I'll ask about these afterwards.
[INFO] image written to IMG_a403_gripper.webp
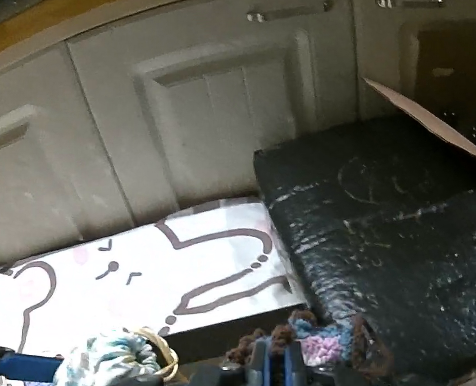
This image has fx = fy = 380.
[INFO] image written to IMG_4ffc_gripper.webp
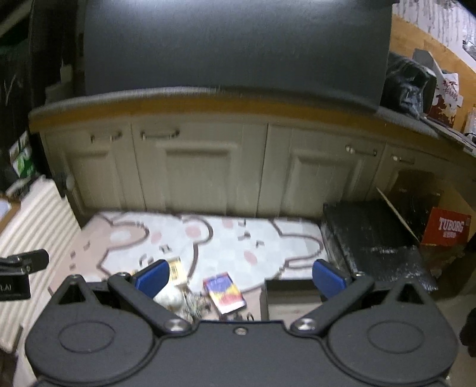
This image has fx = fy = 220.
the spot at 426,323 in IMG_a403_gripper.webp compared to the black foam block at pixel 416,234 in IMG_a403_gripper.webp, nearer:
The spot at 426,323 in IMG_a403_gripper.webp
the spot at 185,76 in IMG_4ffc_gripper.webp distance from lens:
395 mm
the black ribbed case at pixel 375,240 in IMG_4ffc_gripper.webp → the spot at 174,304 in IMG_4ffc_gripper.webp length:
495 mm
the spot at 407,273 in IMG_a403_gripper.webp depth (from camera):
287 mm
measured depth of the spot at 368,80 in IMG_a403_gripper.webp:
483 mm
